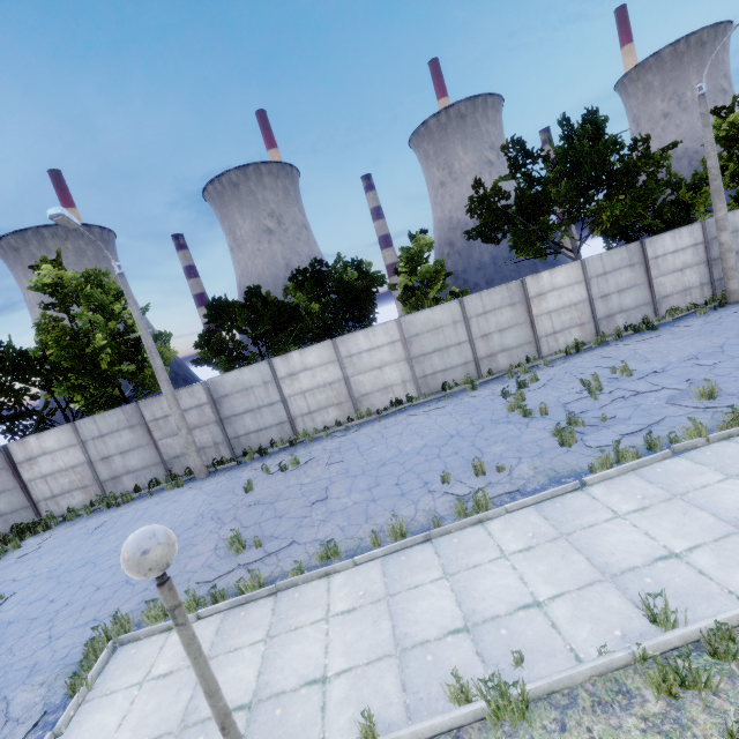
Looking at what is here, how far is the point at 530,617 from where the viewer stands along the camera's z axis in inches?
189

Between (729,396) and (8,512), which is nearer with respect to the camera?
(729,396)

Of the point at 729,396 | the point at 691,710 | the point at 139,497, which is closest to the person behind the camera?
the point at 691,710

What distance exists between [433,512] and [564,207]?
17.5 m

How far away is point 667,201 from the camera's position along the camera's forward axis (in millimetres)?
20625

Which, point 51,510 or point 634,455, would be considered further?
point 51,510

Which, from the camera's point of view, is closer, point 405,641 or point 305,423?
point 405,641

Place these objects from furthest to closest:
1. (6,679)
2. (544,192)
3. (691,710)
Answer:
(544,192) → (6,679) → (691,710)

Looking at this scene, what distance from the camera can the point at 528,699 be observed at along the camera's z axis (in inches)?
152

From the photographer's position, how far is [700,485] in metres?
6.14

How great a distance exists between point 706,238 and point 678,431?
47.1 ft

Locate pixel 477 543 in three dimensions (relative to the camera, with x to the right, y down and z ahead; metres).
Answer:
(1.88, 3.03, 6.45)

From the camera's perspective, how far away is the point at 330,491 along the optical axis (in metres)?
10.3

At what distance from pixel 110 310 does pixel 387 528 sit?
55.7 ft

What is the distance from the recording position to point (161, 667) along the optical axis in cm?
591

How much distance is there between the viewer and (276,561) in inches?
306

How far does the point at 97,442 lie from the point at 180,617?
55.9 ft

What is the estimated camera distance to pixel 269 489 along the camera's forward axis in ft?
38.4

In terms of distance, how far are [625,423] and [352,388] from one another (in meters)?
10.2

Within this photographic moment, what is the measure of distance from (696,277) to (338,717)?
21.6 meters

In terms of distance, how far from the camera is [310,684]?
485 centimetres

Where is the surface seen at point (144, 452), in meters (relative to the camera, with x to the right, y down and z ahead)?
(-9.76, 3.59, 16.06)

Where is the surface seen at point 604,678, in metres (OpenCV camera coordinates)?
(2.47, 3.24, 3.88)
